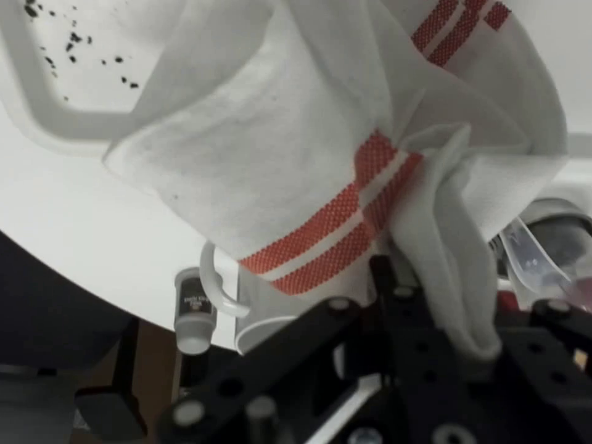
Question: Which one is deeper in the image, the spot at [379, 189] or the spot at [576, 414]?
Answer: The farther one is the spot at [379, 189].

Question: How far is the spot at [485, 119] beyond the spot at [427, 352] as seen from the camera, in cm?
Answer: About 6.2 centimeters further away.

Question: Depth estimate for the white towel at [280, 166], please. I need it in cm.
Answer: The white towel at [280, 166] sits about 15.8 centimeters away.

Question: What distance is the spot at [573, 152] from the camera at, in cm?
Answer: 32.4 centimeters from the camera.

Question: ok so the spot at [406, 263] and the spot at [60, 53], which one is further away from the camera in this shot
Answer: The spot at [60, 53].

